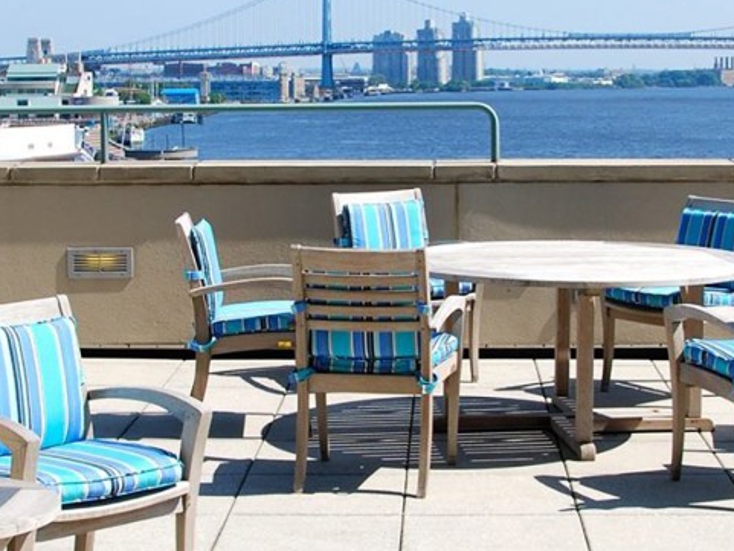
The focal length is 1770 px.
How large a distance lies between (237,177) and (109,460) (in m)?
4.57

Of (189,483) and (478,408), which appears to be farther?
(478,408)

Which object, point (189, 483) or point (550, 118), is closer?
point (189, 483)

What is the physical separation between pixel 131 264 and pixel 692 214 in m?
2.83

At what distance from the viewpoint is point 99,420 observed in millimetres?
7344

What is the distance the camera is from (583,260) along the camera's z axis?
700 cm

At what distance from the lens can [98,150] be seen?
9.67 m

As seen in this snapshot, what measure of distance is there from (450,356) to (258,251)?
2769 mm

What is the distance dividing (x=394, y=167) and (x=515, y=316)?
3.17 feet

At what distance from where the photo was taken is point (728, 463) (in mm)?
6444

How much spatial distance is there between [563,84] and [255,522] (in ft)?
32.4

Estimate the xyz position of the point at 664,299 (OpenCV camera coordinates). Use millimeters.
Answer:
(1239, 102, 7355)

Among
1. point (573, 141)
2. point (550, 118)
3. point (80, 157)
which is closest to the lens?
point (80, 157)

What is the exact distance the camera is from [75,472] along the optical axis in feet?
14.0

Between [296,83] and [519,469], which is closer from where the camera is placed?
[519,469]

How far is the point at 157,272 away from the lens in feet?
29.2

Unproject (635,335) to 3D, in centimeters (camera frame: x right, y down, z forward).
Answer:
(135, 30, 888)

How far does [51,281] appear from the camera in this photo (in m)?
8.93

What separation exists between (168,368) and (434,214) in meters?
1.54

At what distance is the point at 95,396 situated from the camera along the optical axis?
474cm

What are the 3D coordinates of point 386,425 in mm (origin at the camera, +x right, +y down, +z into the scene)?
(81, 613, 7225)

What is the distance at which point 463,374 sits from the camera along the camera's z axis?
8456mm

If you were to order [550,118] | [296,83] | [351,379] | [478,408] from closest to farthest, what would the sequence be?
[351,379], [478,408], [296,83], [550,118]
